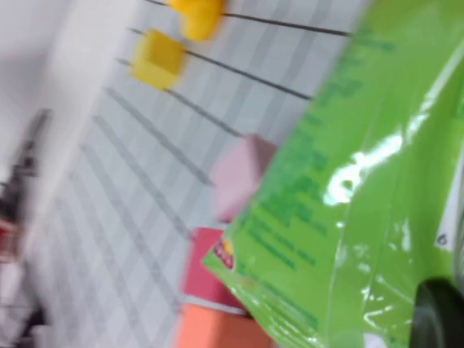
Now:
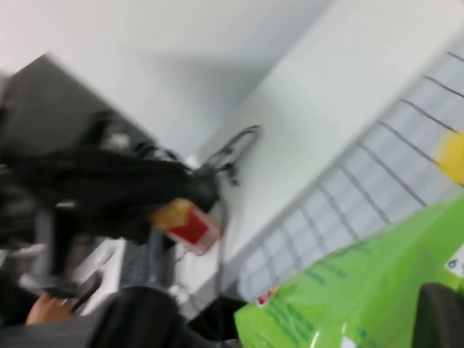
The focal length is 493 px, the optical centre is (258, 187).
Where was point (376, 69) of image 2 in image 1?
[113, 10]
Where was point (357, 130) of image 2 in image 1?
[103, 76]
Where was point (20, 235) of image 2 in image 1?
out of view
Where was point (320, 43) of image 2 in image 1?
[78, 4]
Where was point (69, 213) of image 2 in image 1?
moved
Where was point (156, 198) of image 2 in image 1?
moved
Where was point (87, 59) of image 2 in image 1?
out of view
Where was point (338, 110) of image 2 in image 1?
[91, 63]
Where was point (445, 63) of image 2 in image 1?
out of view
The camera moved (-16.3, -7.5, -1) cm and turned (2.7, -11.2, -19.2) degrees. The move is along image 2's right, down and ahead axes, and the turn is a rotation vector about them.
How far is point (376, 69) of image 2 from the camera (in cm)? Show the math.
Same point in image 1: (113, 10)
Lens distortion: small
Without the rotation = (113, 10) rotated by (-2.7, 11.2, 19.2) degrees = (272, 19)
Shift in x = 272 - 376 = -104 px
Pixels from centre = 272 - 258 = 14 px
Depth = (focal length * move right - pixels from centre * move ahead) / shift = (493 * (-16.3) - 14 * (-1)) / (-104) = (-8035.9 - (-14)) / (-104) = -8021.9 / (-104) = 77.1 cm
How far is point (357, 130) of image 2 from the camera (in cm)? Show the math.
Same point in image 1: (103, 76)
Lens distortion: small
Without the rotation = (103, 76) rotated by (-2.7, 11.2, 19.2) degrees = (242, 76)
Shift in x = 242 - 357 = -115 px
Pixels from centre = 242 - 258 = -16 px
Depth = (focal length * move right - pixels from centre * move ahead) / shift = (493 * (-16.3) - (-16) * (-1)) / (-115) = (-8035.9 - 16) / (-115) = -8051.9 / (-115) = 70.0 cm
